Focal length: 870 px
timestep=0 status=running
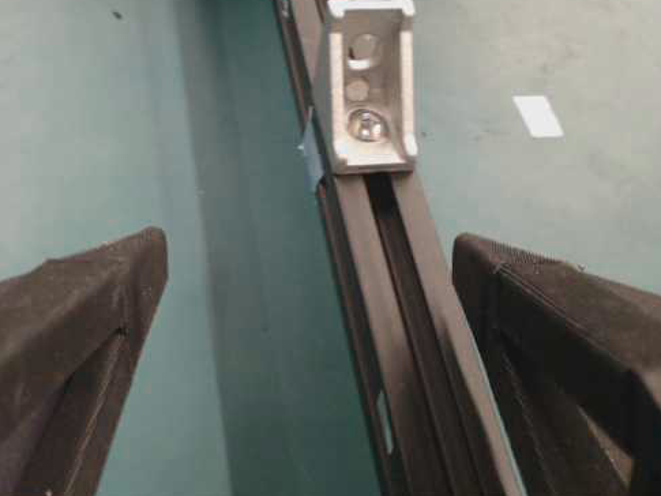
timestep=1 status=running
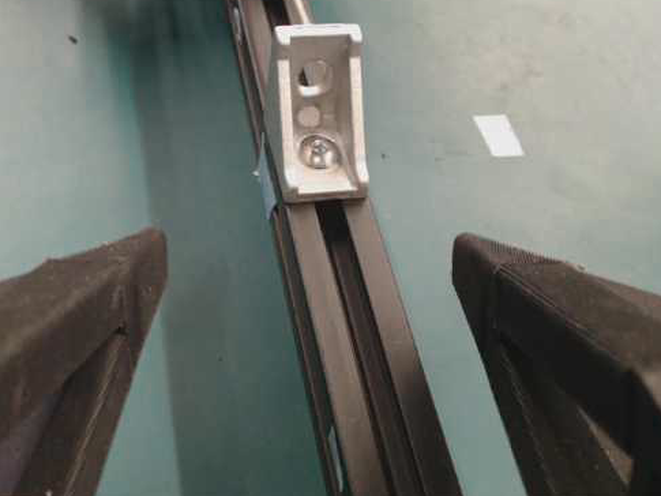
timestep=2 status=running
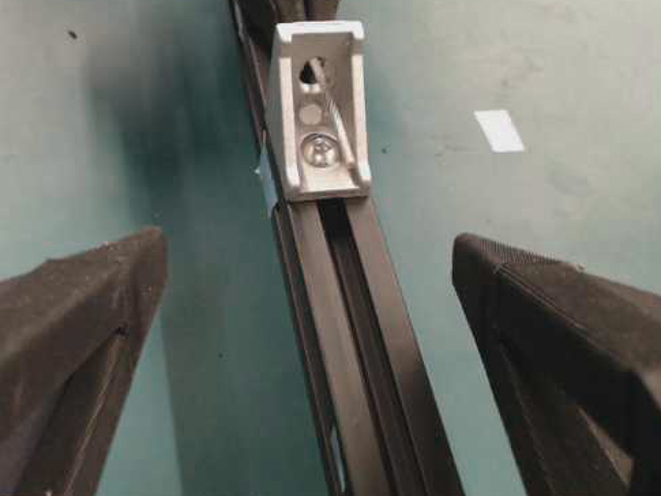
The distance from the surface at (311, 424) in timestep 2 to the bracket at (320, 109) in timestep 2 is 7 centimetres.
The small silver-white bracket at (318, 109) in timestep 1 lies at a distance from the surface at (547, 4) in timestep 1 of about 15 centimetres.
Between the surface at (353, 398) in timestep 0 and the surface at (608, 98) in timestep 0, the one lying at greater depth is the surface at (608, 98) in timestep 0.
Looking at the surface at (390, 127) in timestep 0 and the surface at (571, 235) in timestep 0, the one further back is the surface at (571, 235) in timestep 0.
